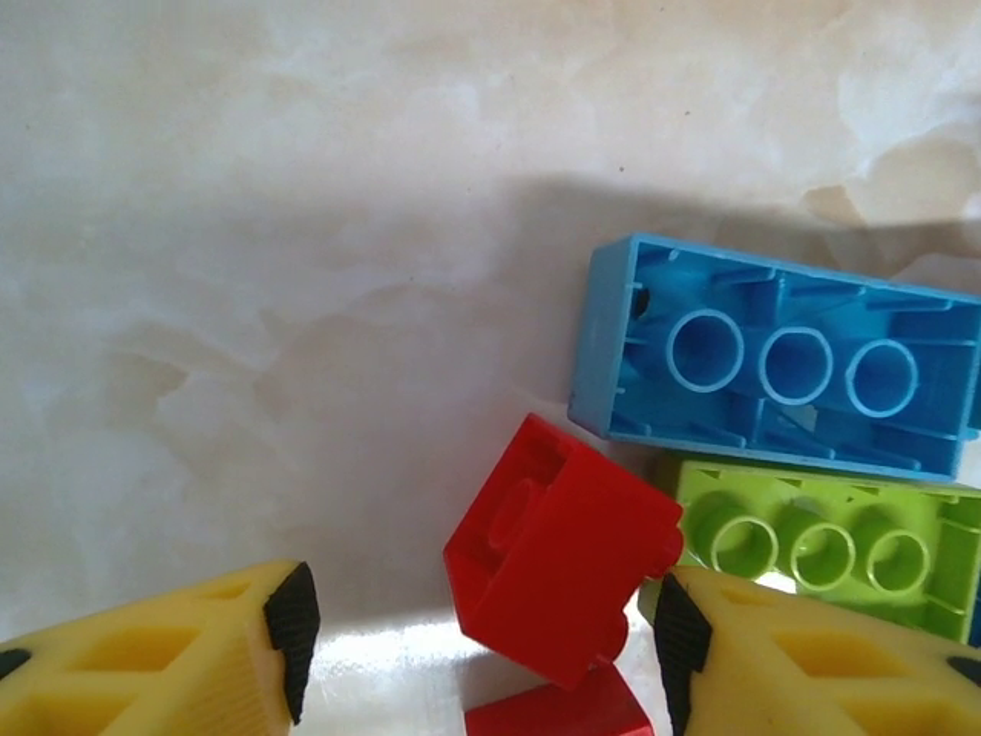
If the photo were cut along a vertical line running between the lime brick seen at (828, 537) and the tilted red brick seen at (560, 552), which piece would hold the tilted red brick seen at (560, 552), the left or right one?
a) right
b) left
b
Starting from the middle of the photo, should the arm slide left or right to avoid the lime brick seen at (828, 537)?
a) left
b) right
a
